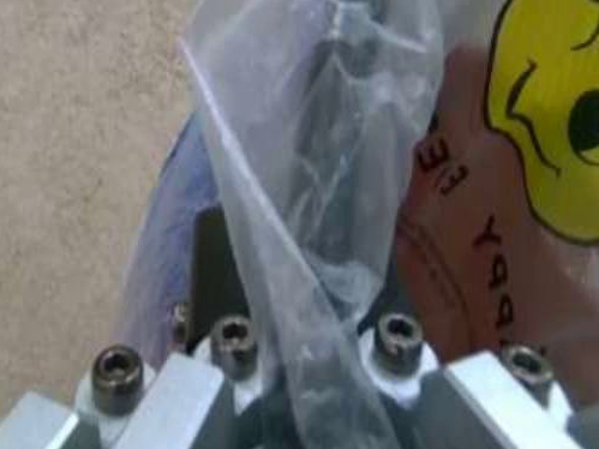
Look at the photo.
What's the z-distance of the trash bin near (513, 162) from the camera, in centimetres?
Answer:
19.9 cm.
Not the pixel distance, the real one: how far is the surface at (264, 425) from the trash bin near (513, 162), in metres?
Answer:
0.132 m.
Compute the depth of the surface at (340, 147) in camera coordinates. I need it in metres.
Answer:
0.111 m.
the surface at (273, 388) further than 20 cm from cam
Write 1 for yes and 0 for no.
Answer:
0
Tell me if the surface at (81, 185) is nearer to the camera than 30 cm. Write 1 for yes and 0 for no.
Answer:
0
